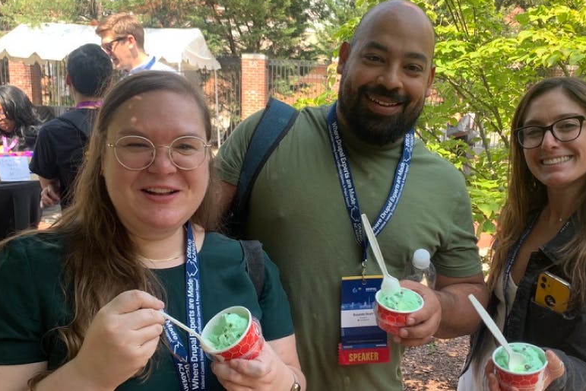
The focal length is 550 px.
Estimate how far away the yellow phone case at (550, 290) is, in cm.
200.8
